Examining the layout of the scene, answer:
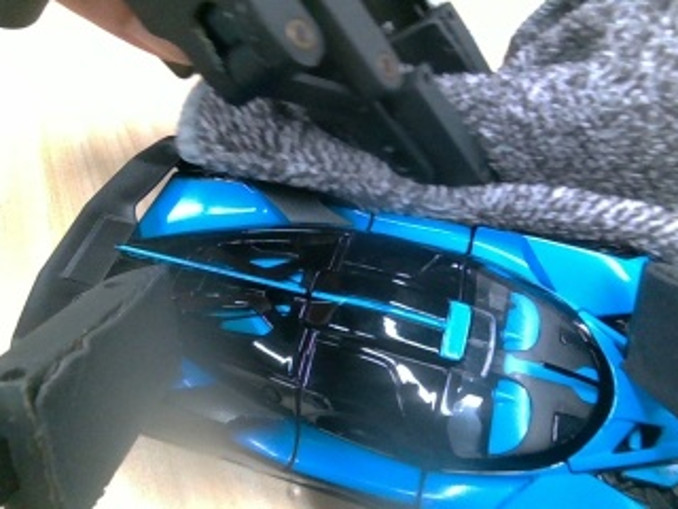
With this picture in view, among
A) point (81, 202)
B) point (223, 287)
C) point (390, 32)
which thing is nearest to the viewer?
point (223, 287)

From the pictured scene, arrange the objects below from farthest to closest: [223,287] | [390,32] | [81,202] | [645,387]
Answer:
[81,202], [390,32], [223,287], [645,387]

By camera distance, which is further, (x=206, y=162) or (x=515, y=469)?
(x=206, y=162)

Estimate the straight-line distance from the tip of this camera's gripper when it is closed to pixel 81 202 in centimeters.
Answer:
11.3

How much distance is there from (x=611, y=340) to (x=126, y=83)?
0.192 m

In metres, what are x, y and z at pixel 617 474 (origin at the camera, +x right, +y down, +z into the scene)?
(0.050, 0.039, 0.080)

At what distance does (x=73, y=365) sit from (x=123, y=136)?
13.3cm

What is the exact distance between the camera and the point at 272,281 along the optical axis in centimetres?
9.7

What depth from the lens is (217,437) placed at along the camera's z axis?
0.091m

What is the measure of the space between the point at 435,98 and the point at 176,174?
0.065m

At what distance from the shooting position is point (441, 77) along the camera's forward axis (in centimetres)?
11.2

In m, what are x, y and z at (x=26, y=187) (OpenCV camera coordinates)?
(-0.108, -0.023, 0.164)

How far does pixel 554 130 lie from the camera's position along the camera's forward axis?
10.2 cm

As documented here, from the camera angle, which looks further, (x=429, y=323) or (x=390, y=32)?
(x=390, y=32)

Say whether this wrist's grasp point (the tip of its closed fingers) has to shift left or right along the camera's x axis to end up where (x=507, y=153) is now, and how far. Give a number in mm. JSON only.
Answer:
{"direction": "right", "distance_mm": 27}

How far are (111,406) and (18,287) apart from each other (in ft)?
0.329

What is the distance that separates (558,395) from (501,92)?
0.067 m

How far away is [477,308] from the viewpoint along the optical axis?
0.298ft

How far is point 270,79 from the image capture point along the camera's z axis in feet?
0.270

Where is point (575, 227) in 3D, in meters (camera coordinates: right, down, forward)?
(0.052, -0.006, 0.099)

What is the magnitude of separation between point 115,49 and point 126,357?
17.8 centimetres

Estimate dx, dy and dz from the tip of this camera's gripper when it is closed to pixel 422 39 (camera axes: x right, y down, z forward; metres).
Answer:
(0.007, -0.061, 0.003)

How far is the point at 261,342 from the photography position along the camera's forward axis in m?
0.092

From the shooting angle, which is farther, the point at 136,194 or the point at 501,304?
the point at 136,194

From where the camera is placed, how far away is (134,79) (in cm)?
18.9

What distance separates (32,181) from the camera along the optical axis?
6.51 inches

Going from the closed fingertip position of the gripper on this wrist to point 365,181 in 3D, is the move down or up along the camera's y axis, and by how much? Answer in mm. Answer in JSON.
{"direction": "up", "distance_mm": 24}
